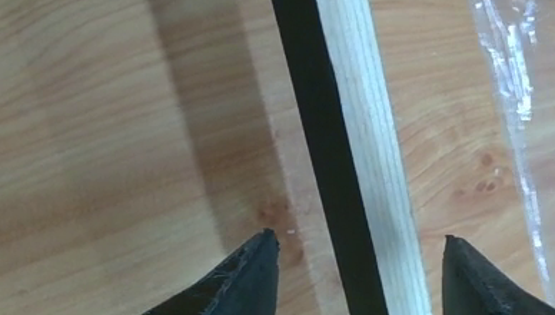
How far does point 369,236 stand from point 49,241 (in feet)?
0.302

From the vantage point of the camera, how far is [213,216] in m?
0.200

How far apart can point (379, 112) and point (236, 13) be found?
6.9cm

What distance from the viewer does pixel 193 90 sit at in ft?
0.634

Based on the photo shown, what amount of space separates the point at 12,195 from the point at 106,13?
0.184 feet

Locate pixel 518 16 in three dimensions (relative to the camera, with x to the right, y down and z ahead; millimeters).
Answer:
(97, -57, 239)

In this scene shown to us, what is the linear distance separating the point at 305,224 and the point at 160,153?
0.179ft

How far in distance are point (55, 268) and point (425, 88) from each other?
0.448 feet

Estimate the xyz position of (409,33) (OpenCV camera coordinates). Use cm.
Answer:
(4.8, -4.5, 22.0)

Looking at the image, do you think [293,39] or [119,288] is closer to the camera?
[293,39]

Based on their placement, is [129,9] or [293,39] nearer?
[293,39]

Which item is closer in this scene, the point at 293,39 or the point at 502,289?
the point at 502,289

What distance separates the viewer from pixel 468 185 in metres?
0.238

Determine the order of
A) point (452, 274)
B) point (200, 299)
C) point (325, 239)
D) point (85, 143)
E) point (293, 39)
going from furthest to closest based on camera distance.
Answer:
1. point (325, 239)
2. point (85, 143)
3. point (293, 39)
4. point (452, 274)
5. point (200, 299)

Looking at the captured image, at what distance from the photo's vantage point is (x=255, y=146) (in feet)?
0.664

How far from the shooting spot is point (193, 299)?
0.103 metres

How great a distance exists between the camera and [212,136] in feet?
0.646

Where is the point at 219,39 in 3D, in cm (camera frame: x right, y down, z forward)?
(-1.7, -3.6, 19.5)

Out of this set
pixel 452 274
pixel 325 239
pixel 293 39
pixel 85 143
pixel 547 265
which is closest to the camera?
pixel 452 274

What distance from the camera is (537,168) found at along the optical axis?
0.252 m

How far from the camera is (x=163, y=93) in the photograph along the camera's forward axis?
0.190 m

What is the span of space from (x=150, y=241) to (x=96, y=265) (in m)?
0.017

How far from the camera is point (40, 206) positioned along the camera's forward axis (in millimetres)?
181
